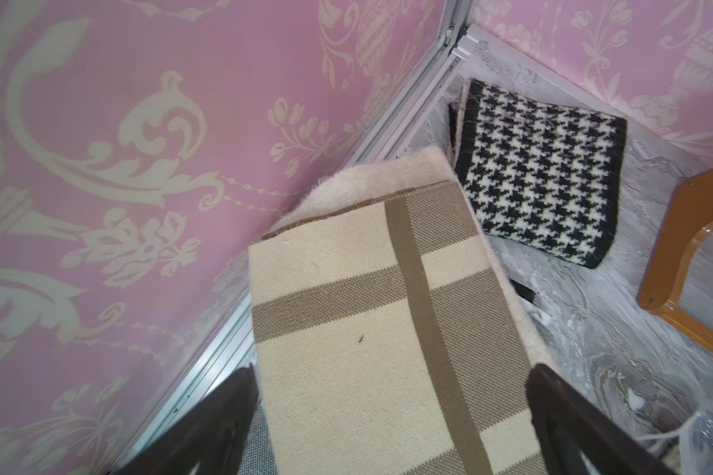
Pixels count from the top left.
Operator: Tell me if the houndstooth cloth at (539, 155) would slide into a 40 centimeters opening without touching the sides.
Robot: Yes.
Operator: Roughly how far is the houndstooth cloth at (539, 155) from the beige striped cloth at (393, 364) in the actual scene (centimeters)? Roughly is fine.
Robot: About 28 centimeters apart.
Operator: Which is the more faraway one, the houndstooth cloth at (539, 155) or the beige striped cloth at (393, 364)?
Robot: The houndstooth cloth.
